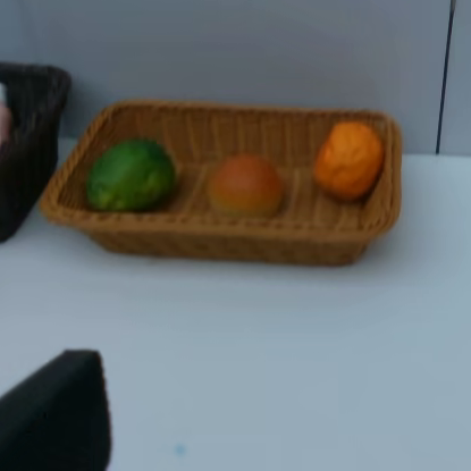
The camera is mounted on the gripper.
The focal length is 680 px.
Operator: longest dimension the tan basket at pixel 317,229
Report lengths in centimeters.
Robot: 30cm
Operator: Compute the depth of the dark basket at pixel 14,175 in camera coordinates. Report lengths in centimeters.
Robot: 61cm
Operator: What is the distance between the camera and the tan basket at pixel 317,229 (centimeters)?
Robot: 54cm
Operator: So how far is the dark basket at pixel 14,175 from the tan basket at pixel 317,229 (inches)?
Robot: 11in
